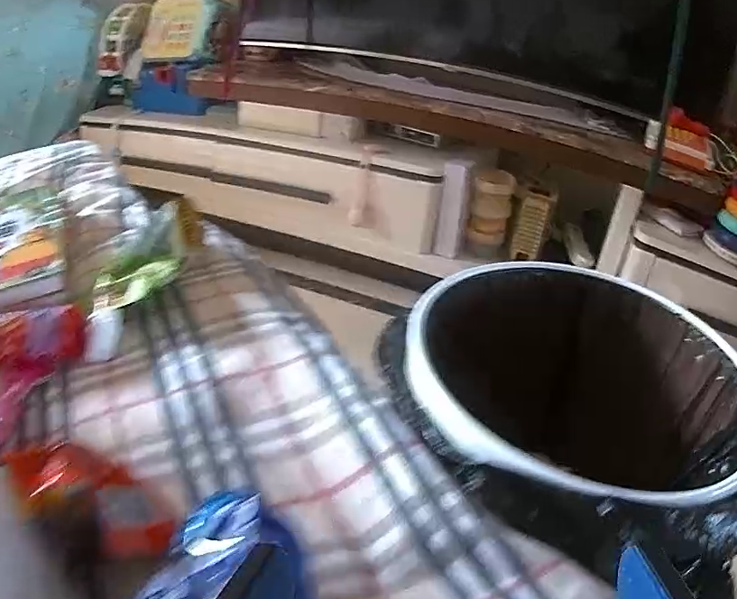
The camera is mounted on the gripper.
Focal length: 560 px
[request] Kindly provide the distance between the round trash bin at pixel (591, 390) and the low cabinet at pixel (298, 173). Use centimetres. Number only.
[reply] 100.1
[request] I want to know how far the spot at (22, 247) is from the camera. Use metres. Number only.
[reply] 0.334
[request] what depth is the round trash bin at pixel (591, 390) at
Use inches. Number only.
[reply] 14.7
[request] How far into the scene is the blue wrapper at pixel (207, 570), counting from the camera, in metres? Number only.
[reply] 0.132
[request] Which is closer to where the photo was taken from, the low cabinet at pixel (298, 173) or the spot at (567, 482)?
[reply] spot at (567, 482)
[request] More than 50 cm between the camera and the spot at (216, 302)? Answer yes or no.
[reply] no
